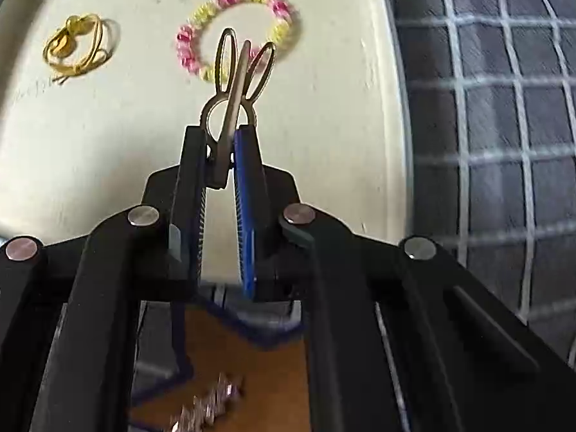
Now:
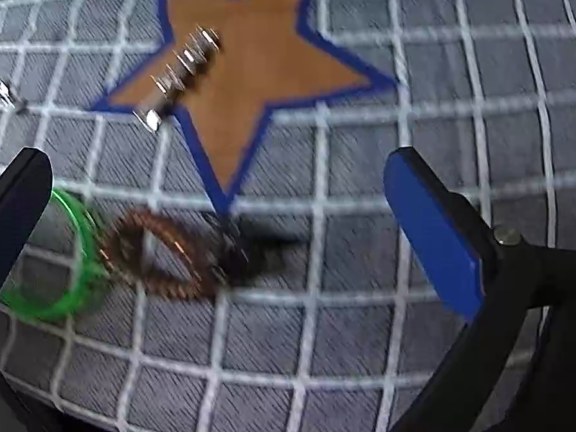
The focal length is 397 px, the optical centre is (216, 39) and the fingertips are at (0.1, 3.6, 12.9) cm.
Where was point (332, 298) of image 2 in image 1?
out of view
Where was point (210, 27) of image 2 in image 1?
[236, 376]
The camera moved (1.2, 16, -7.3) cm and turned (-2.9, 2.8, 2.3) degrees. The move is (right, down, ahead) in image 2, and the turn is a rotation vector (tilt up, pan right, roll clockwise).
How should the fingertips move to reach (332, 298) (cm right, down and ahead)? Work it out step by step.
Match in image 1: out of view, so can't triangulate
Depth ≈ 13.8 cm
Right of the camera ≈ 5.0 cm
Down from the camera ≈ 11.1 cm
From the fingertips = (right, down, depth) - fingertips = (5.0, 11.1, 13.8) - (0.1, 3.6, 12.9) = (4.9, 7.5, 0.9) cm
Between the fingers? no
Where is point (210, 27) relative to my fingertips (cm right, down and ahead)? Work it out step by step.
Match in image 1: (236, 376)
Lens distortion: too large to triangulate
Depth ≈ 22.2 cm
Right of the camera = (x - centre x) × depth / focal length = (210 - 216) × 22.2 / 397 = -0.3 cm
Down from the camera = (y - centre y) × depth / focal length = (27 - 39) × 22.2 / 397 = -0.7 cm
From the fingertips = (right, down, depth) - fingertips = (-0.3, -0.7, 22.2) - (0.1, 3.6, 12.9) = (-0.4, -4.3, 9.3) cm
Between the fingers? no
